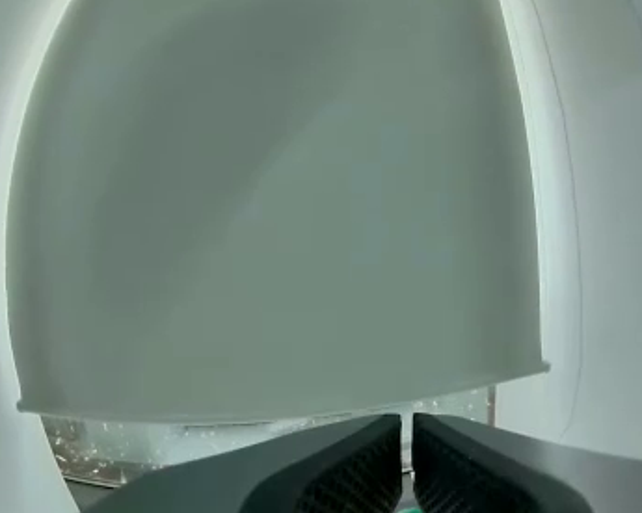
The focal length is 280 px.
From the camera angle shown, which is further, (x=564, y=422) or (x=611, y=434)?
(x=564, y=422)

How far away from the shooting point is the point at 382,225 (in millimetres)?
317

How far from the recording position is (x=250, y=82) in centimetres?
32.9

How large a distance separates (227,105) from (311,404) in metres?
0.364

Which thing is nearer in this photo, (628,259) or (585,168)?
(628,259)

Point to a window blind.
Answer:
(281, 121)

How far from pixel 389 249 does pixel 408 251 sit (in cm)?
2.2

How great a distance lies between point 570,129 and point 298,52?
1.220 feet

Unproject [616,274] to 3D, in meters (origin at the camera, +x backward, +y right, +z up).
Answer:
(-0.213, 0.344, -0.014)

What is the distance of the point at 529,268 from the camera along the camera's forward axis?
1.018 feet

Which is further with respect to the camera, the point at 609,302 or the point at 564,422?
the point at 564,422

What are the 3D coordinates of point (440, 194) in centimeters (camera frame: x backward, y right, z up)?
(-31.6, 14.0, 7.9)

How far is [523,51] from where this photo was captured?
0.319 meters

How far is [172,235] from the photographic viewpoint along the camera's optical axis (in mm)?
326

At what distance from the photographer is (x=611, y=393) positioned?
0.207 m

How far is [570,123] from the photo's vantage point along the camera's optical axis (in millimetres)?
264

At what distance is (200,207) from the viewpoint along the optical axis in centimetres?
32.5

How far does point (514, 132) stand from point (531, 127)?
3.8cm
